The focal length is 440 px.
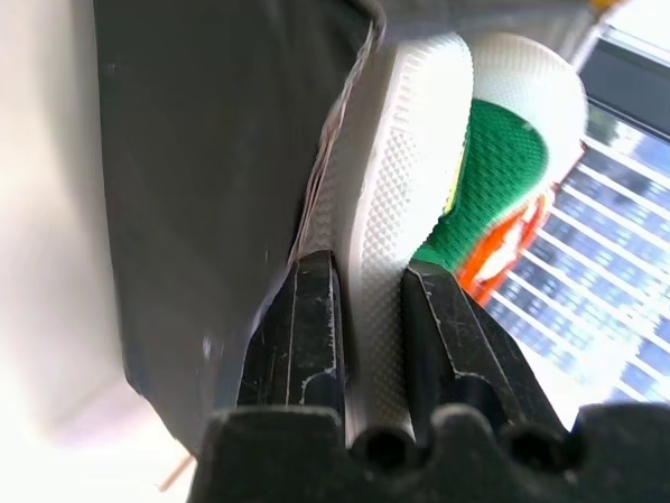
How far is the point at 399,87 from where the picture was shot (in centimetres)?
8.0

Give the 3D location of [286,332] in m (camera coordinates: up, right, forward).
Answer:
(-0.012, -0.008, 0.068)

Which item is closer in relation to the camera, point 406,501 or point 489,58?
point 406,501

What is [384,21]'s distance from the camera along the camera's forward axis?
80 millimetres

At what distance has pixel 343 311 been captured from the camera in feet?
0.279

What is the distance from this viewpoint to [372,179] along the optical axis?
0.081 metres

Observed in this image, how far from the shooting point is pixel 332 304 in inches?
2.94

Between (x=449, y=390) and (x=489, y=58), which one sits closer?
(x=449, y=390)

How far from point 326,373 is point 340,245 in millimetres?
31

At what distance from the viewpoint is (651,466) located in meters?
0.050

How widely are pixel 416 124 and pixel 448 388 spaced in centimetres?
4.7

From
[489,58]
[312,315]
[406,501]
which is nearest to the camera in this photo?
[406,501]

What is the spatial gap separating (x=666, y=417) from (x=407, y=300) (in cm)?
4.1

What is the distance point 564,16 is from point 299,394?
0.418 ft

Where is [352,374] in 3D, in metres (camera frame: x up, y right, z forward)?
(-0.024, 0.003, 0.085)

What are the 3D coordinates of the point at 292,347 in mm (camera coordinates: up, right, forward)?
(-14, -6, 65)

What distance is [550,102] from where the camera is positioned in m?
0.119

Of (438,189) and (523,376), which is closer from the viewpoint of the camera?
(523,376)

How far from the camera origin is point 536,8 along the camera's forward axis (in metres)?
0.116

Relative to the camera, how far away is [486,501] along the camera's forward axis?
4.9 cm

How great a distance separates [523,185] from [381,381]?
7.1 centimetres

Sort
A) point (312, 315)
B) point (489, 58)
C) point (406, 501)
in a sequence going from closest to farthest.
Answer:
1. point (406, 501)
2. point (312, 315)
3. point (489, 58)
